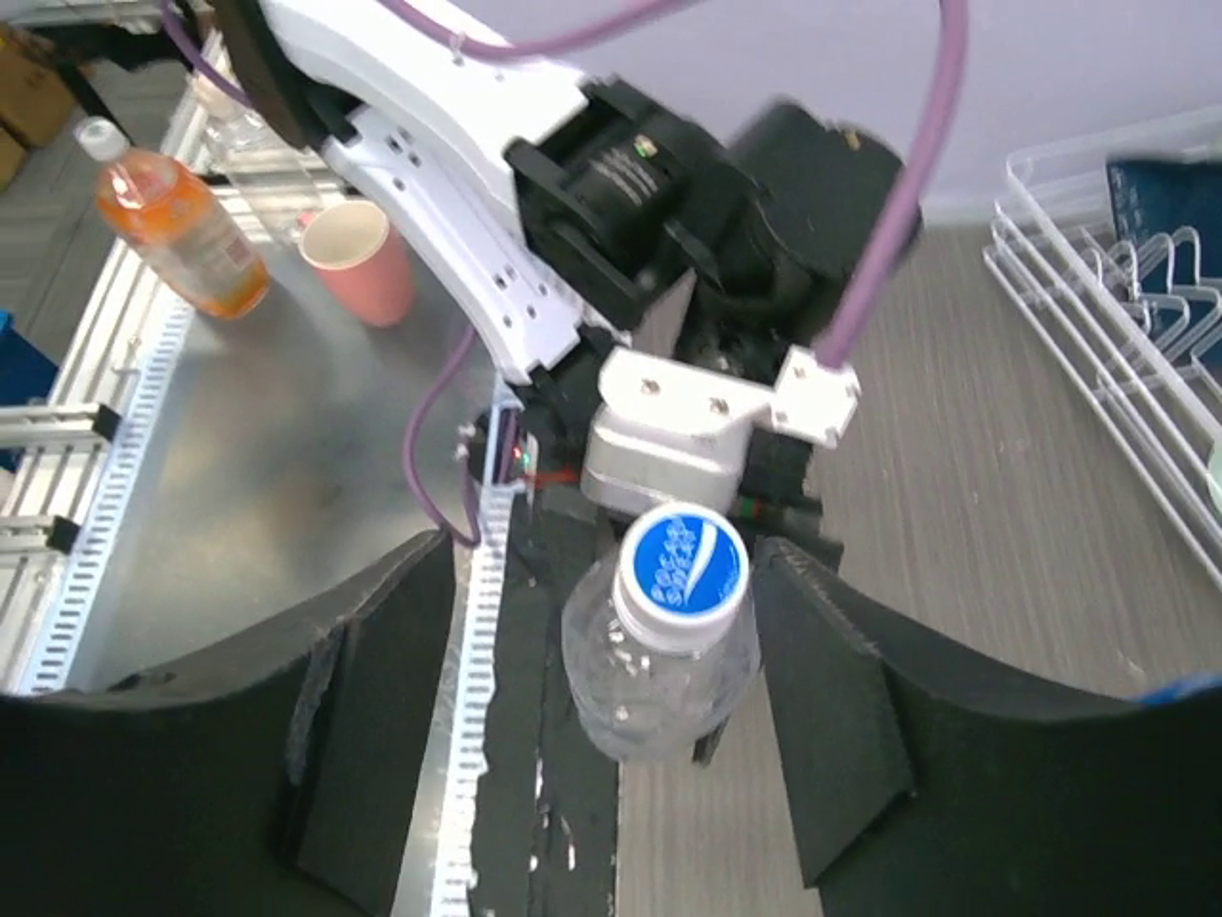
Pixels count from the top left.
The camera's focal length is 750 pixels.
The labelled bottle near 159,209 sits 26 inches from the camera.
From the lens, the cap near 684,568 is about 7 inches away.
To grasp the labelled bottle near 159,209, the gripper must open about 3 inches.
